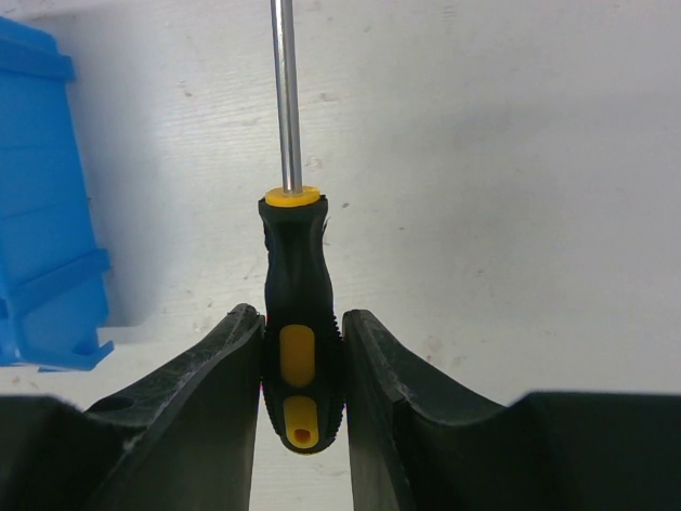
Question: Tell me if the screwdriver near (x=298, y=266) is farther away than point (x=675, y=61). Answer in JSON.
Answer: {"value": false}

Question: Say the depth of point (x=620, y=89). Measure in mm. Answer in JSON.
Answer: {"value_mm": 307}

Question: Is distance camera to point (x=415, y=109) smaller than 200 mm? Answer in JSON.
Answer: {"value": false}

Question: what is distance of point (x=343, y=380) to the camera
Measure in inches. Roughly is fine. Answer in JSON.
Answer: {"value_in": 5}

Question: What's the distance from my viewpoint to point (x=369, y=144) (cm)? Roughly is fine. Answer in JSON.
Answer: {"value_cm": 32}

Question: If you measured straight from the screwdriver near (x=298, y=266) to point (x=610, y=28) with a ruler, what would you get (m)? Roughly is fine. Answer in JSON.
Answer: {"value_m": 0.29}

